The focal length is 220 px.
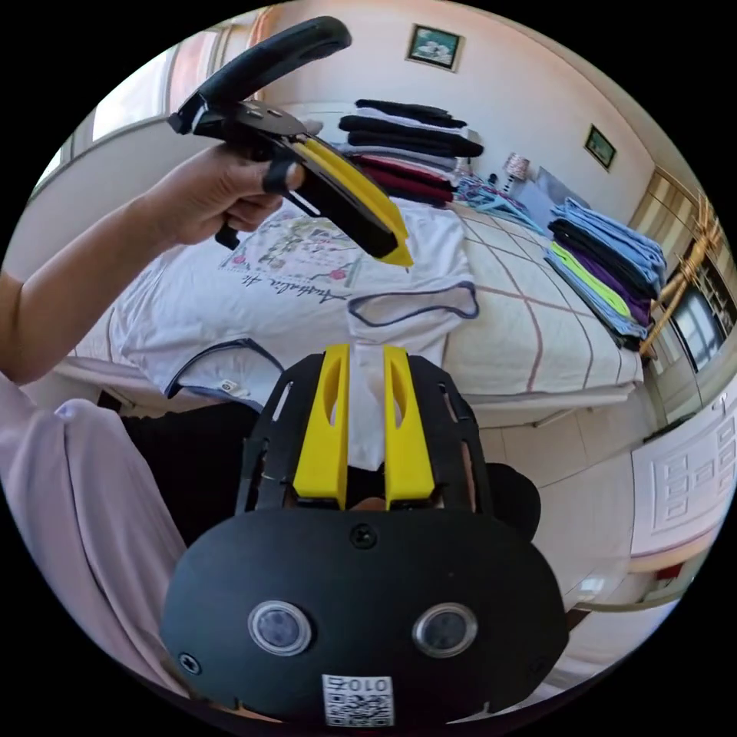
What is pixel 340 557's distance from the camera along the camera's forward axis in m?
0.040

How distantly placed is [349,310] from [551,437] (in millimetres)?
1125

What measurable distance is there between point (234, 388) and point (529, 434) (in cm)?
107.2

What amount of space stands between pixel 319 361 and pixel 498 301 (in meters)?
0.309

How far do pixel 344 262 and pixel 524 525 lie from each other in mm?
392

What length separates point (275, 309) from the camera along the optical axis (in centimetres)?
22.8

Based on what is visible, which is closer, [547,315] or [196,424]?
[196,424]

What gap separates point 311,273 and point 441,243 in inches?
9.93

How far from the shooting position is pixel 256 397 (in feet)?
0.772

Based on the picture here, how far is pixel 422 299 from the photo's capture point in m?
0.252

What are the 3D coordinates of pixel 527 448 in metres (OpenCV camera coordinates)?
(0.701, 0.316, 0.747)

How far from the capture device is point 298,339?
0.765 ft

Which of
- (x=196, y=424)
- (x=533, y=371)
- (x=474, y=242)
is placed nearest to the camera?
(x=196, y=424)

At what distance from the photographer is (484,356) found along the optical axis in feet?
0.867

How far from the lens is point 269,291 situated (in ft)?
0.763

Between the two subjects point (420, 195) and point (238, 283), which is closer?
point (238, 283)

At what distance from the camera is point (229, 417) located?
0.197 meters

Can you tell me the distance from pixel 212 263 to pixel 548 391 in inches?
22.95

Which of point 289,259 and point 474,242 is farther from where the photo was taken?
point 474,242

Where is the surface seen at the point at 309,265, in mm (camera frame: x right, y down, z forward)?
(-73, -144, 255)

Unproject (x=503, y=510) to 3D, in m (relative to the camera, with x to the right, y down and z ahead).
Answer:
(0.148, 0.146, 0.177)

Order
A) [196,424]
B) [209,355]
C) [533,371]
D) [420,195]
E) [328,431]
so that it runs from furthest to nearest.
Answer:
[420,195]
[533,371]
[209,355]
[196,424]
[328,431]

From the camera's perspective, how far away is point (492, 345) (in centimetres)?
26.1
